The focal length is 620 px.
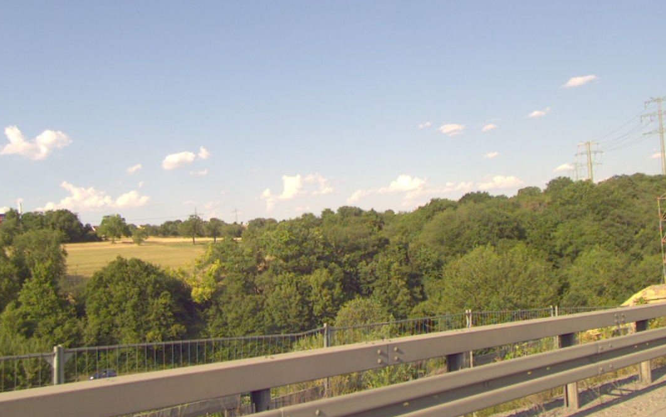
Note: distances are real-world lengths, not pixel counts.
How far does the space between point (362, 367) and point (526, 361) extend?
149ft

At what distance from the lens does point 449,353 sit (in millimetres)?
60793

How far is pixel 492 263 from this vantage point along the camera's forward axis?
2492 inches

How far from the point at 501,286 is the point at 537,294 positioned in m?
4.11

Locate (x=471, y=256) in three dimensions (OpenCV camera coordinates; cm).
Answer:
(1357, 478, 6430)

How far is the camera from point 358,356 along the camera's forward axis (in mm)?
56150

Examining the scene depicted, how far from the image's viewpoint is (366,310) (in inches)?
2336

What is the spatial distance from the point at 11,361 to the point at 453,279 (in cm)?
4183

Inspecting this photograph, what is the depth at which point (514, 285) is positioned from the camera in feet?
198

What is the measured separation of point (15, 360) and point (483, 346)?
1586 inches

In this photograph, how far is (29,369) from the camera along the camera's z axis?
40.0 metres

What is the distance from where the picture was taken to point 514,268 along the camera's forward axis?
61.9 meters

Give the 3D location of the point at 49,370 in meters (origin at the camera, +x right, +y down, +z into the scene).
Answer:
(-20.57, 11.28, 42.55)

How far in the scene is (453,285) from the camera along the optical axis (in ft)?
210

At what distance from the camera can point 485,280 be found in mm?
62910

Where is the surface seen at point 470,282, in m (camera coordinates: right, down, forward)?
(13.21, 6.98, 62.46)

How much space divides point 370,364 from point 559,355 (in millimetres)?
43526

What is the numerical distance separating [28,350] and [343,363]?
25.5 meters
